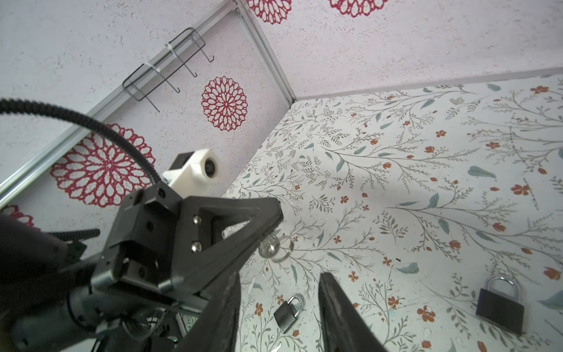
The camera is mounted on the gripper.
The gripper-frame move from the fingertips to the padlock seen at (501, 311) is 0.235 m to the right, 0.128 m down and 0.059 m forward.
